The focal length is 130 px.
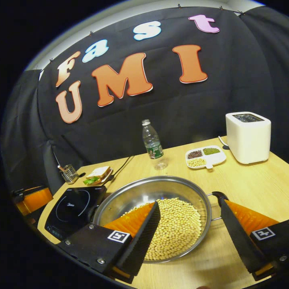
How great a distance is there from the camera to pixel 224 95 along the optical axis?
0.606 meters

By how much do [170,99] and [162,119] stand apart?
142 mm

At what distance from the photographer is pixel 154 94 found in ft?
2.292

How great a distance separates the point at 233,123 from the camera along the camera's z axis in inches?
13.46

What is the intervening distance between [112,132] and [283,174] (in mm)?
912

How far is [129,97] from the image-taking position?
729 millimetres

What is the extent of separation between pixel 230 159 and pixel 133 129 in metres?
0.588

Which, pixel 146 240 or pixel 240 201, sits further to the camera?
pixel 240 201

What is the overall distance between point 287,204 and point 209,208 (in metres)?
0.216

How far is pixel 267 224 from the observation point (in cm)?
4.5

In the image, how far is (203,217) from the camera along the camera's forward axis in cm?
20.2

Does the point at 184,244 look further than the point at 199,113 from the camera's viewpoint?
No

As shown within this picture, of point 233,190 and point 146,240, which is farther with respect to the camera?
point 233,190

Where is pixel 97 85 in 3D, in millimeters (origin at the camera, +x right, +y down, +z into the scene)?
(-344, -420, 727)

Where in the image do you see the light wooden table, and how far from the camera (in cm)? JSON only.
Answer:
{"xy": [271, 188], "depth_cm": 19.3}

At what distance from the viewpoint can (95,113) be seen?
0.807 meters

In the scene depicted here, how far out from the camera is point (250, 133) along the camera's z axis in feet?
0.935

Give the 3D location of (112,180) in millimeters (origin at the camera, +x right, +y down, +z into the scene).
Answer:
(-158, 184, 570)
